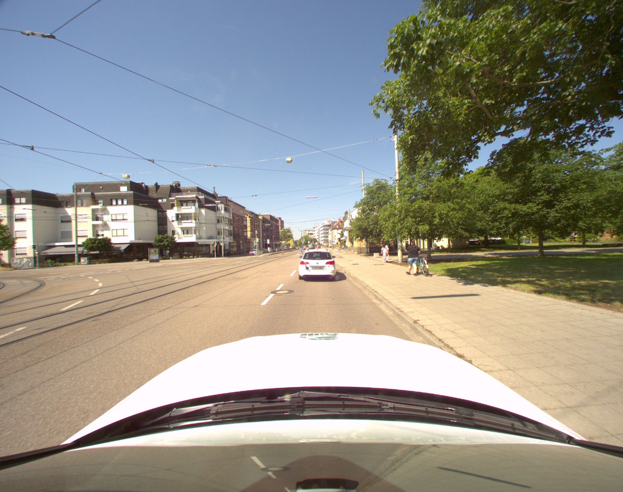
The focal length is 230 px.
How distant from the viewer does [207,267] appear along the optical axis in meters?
21.8

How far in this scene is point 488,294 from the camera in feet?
19.0

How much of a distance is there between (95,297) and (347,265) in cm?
1357

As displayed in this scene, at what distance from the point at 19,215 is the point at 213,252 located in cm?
3016

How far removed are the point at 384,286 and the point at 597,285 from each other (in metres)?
5.44

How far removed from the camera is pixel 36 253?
38.8 meters

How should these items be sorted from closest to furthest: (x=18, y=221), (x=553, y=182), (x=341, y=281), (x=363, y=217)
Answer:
(x=341, y=281), (x=553, y=182), (x=363, y=217), (x=18, y=221)

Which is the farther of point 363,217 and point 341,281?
point 363,217

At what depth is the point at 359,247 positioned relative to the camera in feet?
116

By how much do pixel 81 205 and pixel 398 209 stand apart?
2130 inches

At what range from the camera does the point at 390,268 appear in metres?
13.4

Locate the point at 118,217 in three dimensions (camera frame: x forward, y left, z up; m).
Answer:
(41.83, 35.40, 4.88)

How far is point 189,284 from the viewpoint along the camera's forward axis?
1128cm

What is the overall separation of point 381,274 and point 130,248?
47.9 metres

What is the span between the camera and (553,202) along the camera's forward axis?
59.5 feet

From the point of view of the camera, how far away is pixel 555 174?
15.9 m

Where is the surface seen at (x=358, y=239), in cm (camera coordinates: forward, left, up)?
(3584, -654, 82)

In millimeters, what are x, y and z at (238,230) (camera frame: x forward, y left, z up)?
(67305, 22481, 4180)

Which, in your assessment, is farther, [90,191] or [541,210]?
[90,191]

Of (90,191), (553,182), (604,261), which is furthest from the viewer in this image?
(90,191)

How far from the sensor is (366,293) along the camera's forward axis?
297 inches

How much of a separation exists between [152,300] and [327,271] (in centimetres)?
631

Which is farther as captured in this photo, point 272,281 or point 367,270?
point 367,270
